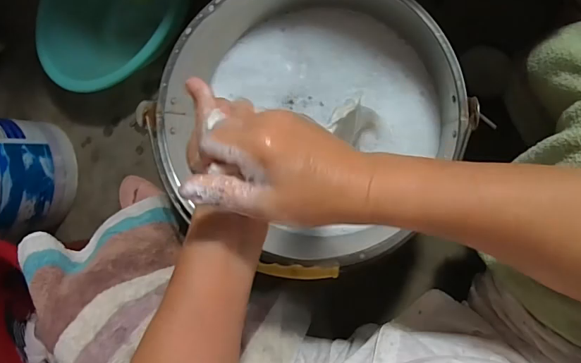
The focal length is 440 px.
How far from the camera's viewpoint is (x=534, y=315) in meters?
0.302

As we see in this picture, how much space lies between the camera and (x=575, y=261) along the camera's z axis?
201mm

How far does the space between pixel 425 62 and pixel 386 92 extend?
6.0 centimetres

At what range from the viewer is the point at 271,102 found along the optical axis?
536mm

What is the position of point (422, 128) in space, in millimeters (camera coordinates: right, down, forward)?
(154, -65, 496)

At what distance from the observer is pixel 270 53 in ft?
1.769

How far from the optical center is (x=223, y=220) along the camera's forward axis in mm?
311

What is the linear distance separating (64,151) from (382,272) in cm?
69.5

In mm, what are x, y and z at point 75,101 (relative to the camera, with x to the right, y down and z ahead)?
(-484, -194, 890)

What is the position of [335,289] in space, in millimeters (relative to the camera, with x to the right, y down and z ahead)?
(72, 173, 678)

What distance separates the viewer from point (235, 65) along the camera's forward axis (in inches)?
21.53

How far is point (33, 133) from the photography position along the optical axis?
0.816m

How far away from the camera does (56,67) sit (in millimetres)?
773

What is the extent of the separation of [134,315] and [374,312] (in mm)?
474

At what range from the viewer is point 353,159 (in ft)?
0.874

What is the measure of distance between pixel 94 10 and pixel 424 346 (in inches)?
34.23
